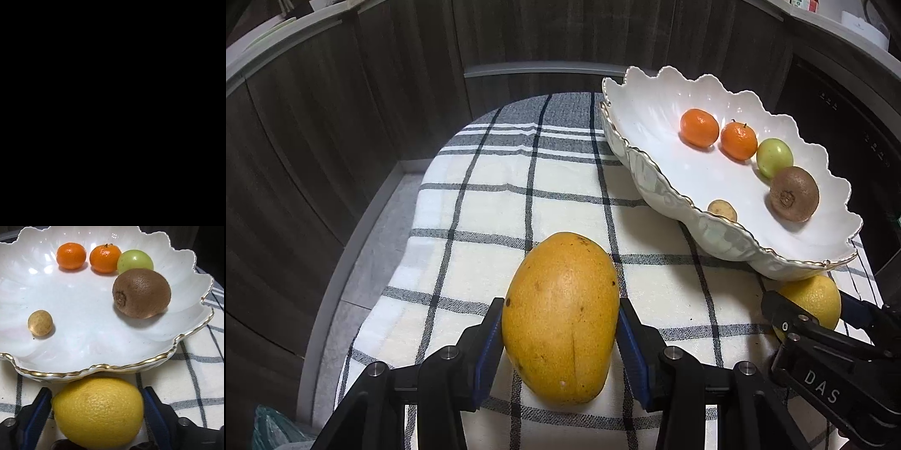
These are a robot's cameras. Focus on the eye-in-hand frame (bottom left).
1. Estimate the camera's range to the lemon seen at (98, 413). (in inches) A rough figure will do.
~3 in
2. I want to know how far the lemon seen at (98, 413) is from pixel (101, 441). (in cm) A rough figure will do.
~2 cm
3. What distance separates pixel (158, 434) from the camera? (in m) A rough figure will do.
~0.08 m
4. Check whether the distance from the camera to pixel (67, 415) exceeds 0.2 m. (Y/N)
N
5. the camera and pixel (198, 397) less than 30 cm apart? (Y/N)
Y
